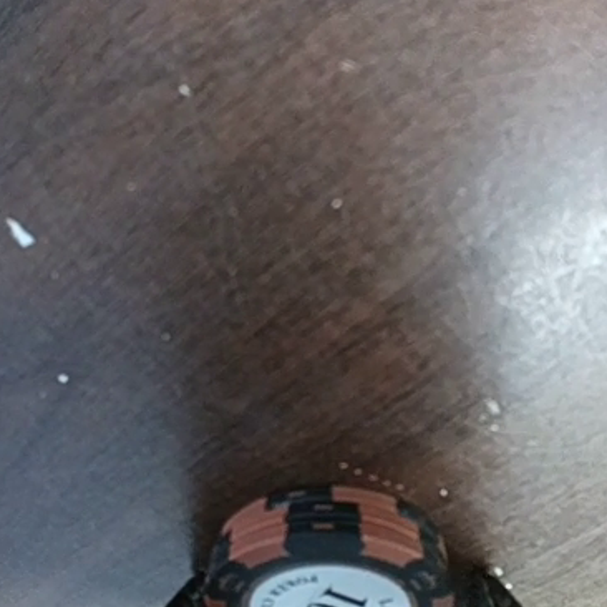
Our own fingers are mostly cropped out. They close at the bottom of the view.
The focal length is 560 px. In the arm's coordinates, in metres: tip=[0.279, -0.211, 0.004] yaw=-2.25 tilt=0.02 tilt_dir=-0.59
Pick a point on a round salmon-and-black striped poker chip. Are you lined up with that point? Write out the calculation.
Round salmon-and-black striped poker chip: pixel (330, 584)
Where the gripper would land: (342, 604)
Error right in the picture ≈ -0.001 m
Error up in the picture ≈ 0.019 m
Picture right, in the arm's axes = (cos(yaw), sin(yaw)) = (cos(-2.25), sin(-2.25)) = (-0.628, -0.778)
Picture up, in the arm's axes = (-sin(yaw), cos(yaw)) = (0.778, -0.628)
Move = error right × picture right + error up × picture up = -0.001 × (-0.628, -0.778) + 0.019 × (0.778, -0.628) = (0.015, -0.011) m
New position = tip + move = (0.279, -0.211) + (0.015, -0.011) = (0.294, -0.222) m
Distance to move = √(0.015² + (-0.011)²) = 0.019 m
Lined up (within 0.02 m)? 0.019 < 0.02, so yes
